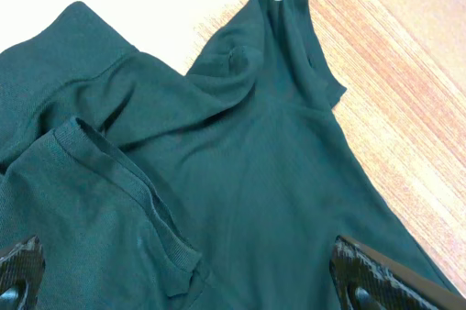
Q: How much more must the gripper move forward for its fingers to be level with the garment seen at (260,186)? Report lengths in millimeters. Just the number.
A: 157
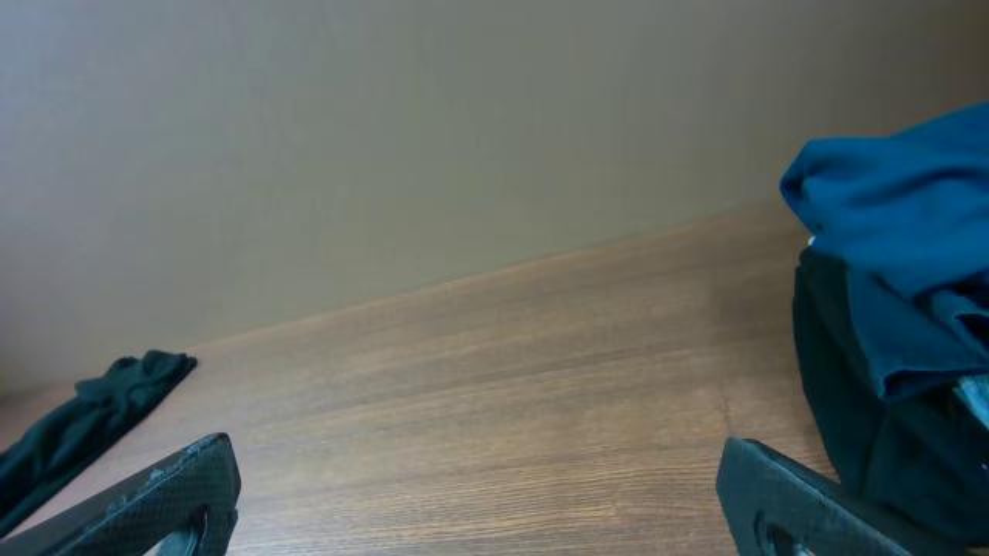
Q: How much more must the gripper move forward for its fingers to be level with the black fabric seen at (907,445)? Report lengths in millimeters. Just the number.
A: 116
